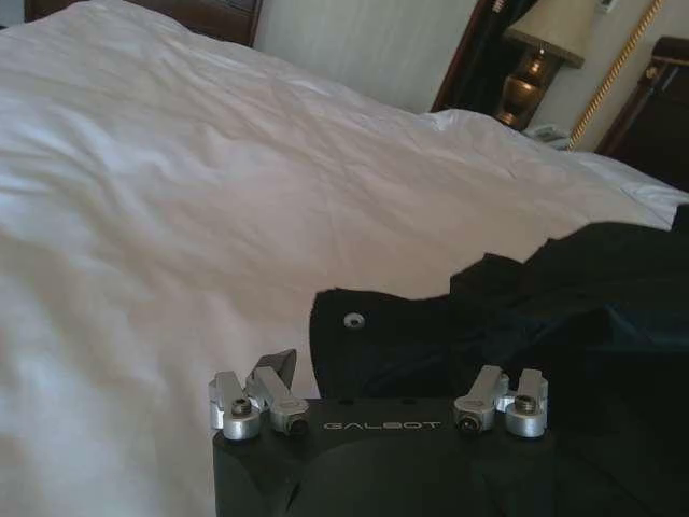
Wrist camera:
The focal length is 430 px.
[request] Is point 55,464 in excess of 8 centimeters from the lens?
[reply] Yes
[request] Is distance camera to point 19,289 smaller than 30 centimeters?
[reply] Yes
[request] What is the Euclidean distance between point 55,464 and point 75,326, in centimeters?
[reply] About 7.4 centimeters
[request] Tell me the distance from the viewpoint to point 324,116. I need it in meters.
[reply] About 0.880 meters
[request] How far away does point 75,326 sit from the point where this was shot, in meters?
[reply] About 0.209 meters
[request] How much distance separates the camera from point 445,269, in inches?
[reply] About 17.0 inches
